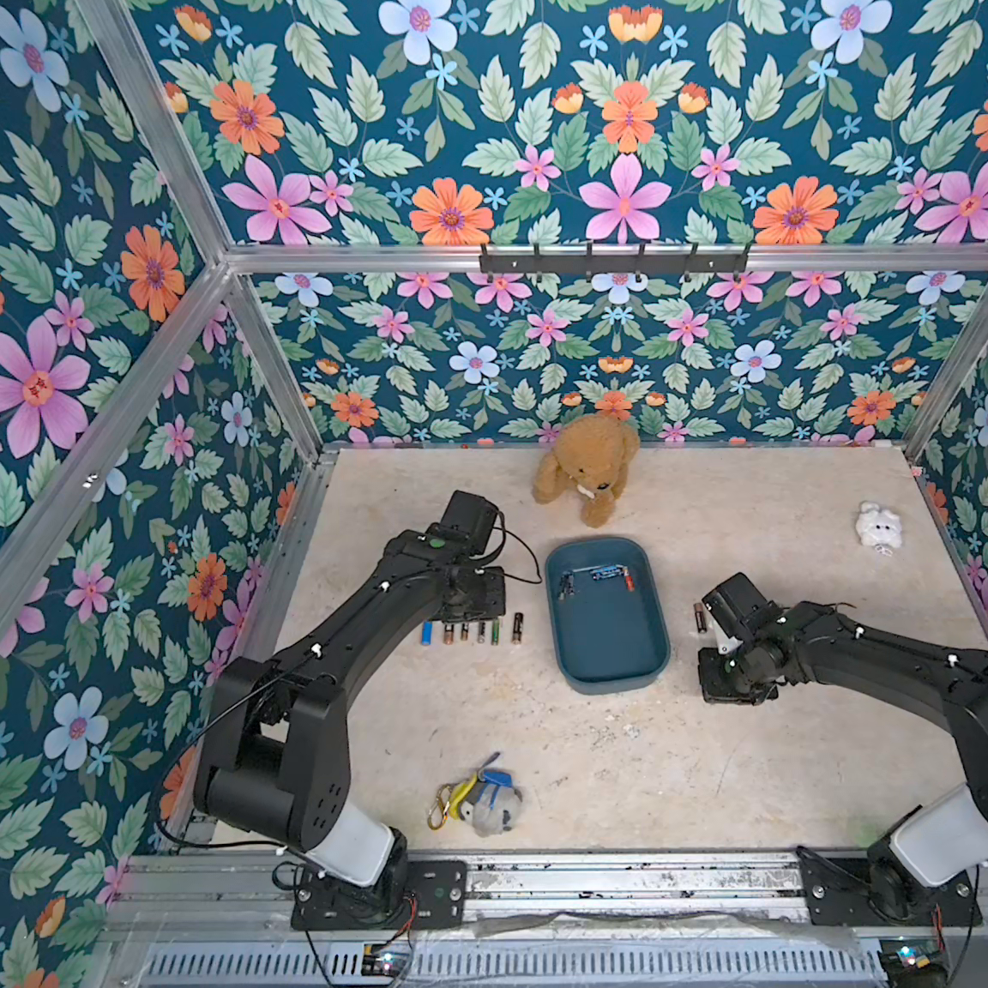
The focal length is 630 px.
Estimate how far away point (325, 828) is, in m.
0.478
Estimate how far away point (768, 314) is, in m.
1.064
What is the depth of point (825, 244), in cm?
95.5
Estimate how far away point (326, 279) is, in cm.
99.1
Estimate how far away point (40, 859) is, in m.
0.659
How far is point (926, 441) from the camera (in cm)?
122.7
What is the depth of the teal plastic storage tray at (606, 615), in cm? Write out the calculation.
Actual size ≈ 16.7 cm
Edge pixels: (553, 622), (660, 608)
Apparent size = √((660 - 553)² + (622 - 608)²) = 108 px
Distance from the camera = focal length · actual size / apparent size = 630 · 16.7 / 108 = 97.4 cm
